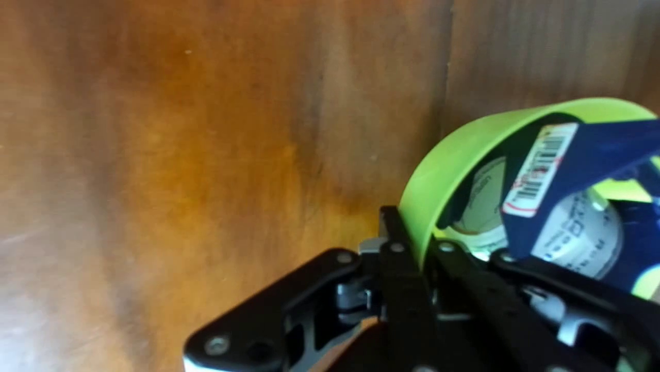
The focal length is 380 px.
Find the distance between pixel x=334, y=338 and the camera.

Depth: 4.6 inches.

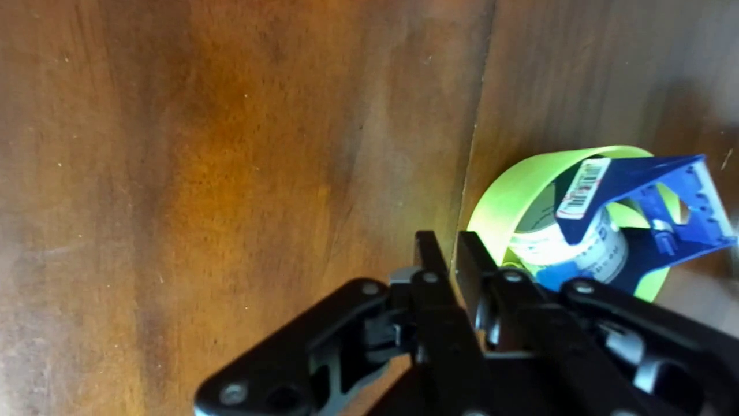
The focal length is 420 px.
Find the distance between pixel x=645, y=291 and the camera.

Depth: 8.2 inches.

